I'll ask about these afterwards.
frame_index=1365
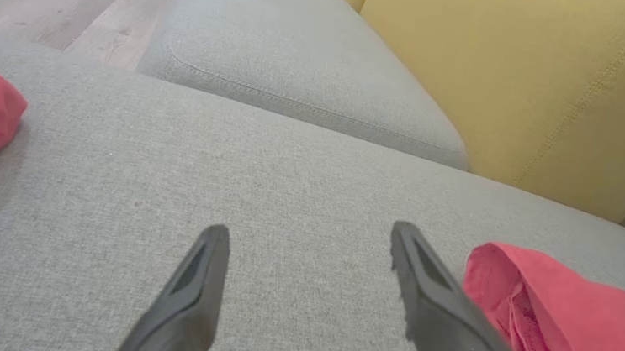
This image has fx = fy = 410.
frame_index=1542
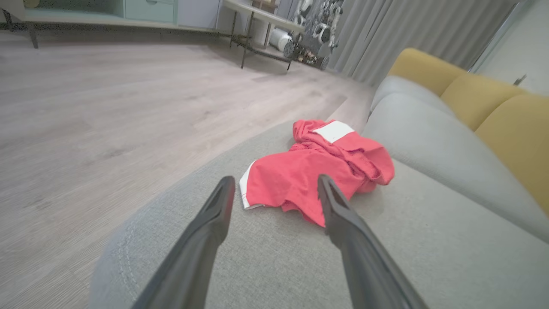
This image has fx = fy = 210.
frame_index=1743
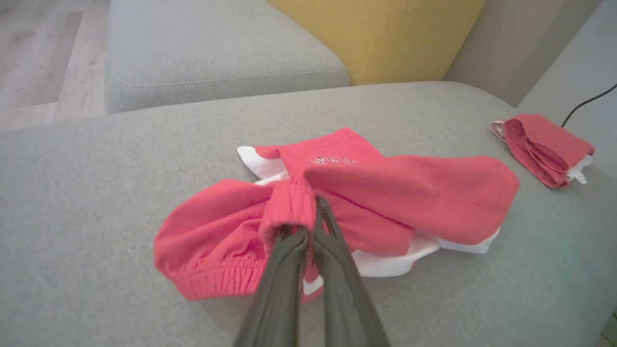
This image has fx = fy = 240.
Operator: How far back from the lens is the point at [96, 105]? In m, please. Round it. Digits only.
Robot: 0.87
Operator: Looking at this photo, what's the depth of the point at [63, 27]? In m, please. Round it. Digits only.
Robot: 1.30
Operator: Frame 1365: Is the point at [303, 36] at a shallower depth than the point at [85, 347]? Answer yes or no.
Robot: no
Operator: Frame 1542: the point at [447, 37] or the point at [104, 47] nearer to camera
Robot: point at [104, 47]
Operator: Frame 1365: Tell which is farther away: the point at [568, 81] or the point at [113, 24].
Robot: point at [113, 24]
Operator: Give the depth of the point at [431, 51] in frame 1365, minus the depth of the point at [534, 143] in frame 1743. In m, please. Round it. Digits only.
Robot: 0.69
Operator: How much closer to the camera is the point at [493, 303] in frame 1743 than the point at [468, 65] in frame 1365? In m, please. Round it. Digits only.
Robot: 0.66
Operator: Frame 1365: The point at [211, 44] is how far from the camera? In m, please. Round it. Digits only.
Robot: 0.61
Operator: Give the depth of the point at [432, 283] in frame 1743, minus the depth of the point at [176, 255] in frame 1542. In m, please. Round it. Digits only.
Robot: 0.15
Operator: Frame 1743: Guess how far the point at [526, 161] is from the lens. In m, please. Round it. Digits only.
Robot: 0.36
